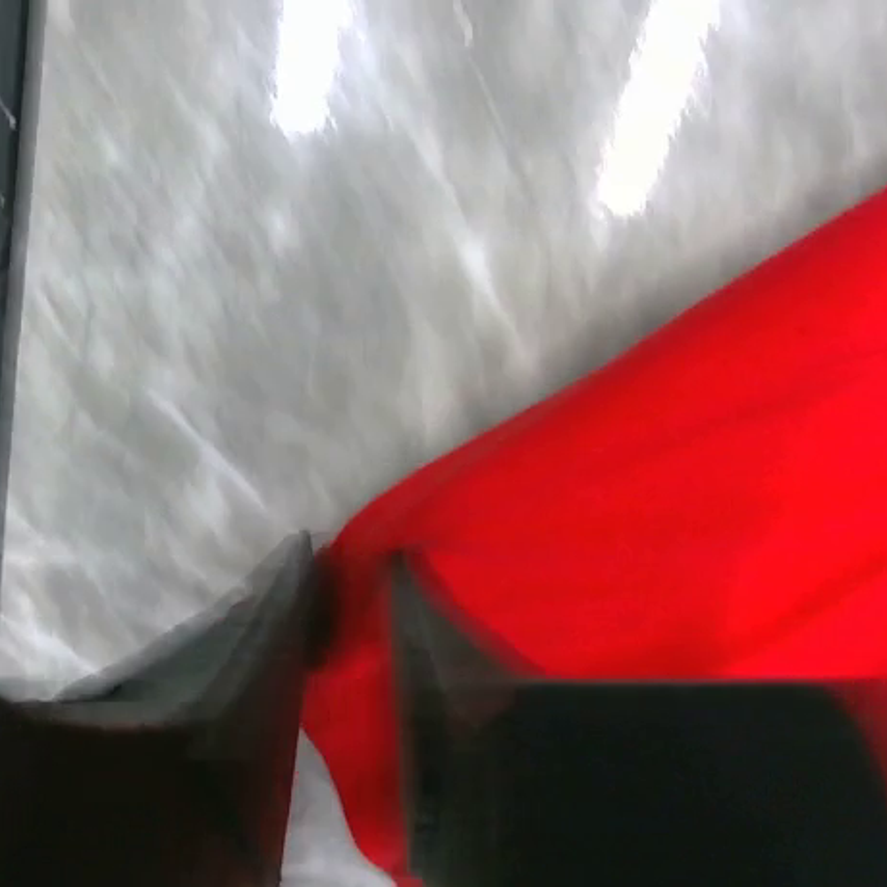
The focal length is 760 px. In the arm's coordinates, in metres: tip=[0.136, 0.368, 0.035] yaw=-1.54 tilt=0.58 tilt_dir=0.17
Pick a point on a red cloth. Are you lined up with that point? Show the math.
Red cloth: at (743, 502)
Spot straight below the gripper: (362, 511)
Offset right in the image: about 0.078 m
Offset up in the image: about 0.008 m
Image right, in the arm's axes = (cos(yaw), sin(yaw)) = (cos(-1.54), sin(-1.54)) = (0.031, -1.000)
Image up, in the arm's axes = (-sin(yaw), cos(yaw)) = (1.000, 0.031)
Move = offset right * image right + offset up * image up = 0.078 * (0.031, -1.000) + 0.008 * (1.000, 0.031) = (0.010, -0.078) m
Goal = tip + move = (0.136, 0.368) + (0.010, -0.078) = (0.146, 0.290) m
Length of the move = sqrt(0.010^2 + (-0.078)^2) = 0.079 m
Lined up (within 0.02 m)? 0.079 >= 0.02, so no
